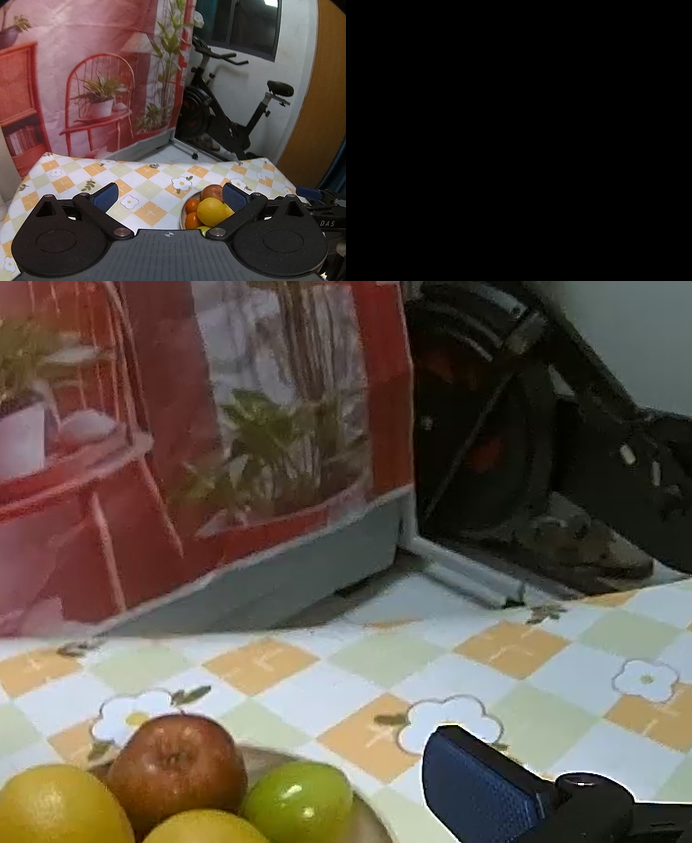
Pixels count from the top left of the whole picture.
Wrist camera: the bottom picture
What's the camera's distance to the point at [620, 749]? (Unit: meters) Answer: Around 0.352 meters.
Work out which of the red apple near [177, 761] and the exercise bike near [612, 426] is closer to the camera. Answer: The red apple.
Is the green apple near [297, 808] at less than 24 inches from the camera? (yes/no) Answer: Yes.
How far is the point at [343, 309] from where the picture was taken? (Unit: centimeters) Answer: Around 113.6 centimeters.
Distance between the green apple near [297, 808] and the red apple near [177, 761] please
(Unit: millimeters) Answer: Around 55 millimeters.
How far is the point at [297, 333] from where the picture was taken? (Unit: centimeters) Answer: Around 109.6 centimeters.
